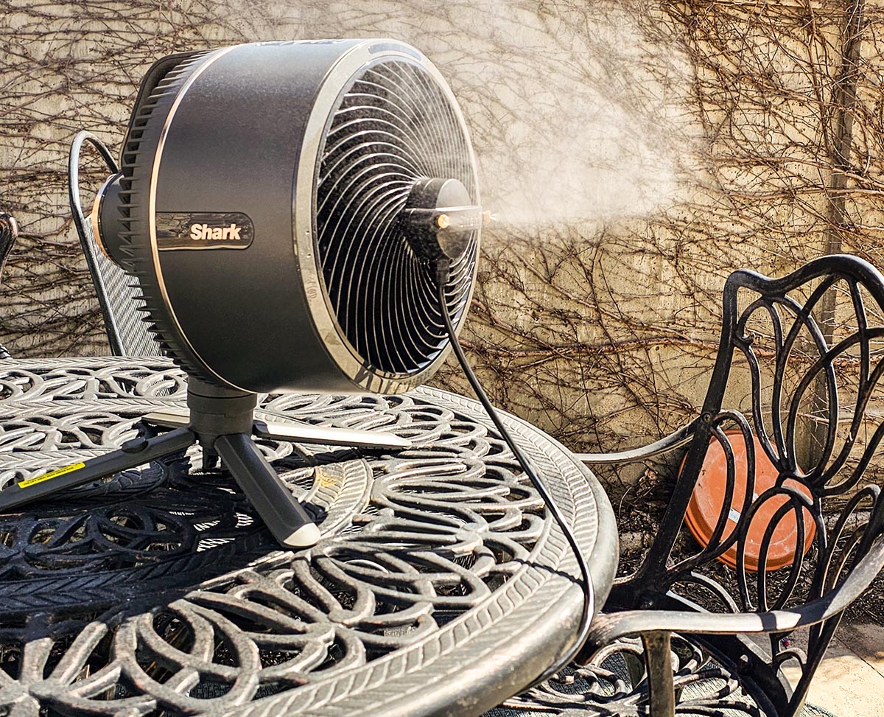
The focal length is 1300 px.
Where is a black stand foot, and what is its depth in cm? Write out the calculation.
Pixel: (267, 491)
Edges: (224, 436), (309, 545)
Apparent size = sqrt((309 - 224)**2 + (545 - 436)**2) = 138 px
Physical size ~ 13.2 cm
Depth = focal length * physical size / apparent size = 1300 * 13.2 / 138 = 124.3 cm
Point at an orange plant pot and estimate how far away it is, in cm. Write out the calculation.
Pixel: (764, 514)
Edges: (706, 456), (792, 561)
Apparent size = sqrt((792 - 706)**2 + (561 - 456)**2) = 136 px
Physical size ~ 30.7 cm
Depth = focal length * physical size / apparent size = 1300 * 30.7 / 136 = 293.5 cm
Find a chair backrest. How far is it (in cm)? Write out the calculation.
Pixel: (107, 271)
Edges: (75, 137), (133, 354)
Apparent size = sqrt((133 - 75)**2 + (354 - 137)**2) = 225 px
Physical size ~ 38.7 cm
Depth = focal length * physical size / apparent size = 1300 * 38.7 / 225 = 223.6 cm
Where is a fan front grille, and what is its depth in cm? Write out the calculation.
Pixel: (370, 208)
Edges: (386, 371), (389, 60)
Apparent size = sqrt((389 - 386)**2 + (371 - 60)**2) = 311 px
Physical size ~ 28.2 cm
Depth = focal length * physical size / apparent size = 1300 * 28.2 / 311 = 117.9 cm
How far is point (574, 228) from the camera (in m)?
3.113
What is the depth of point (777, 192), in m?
3.173
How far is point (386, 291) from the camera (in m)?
1.207
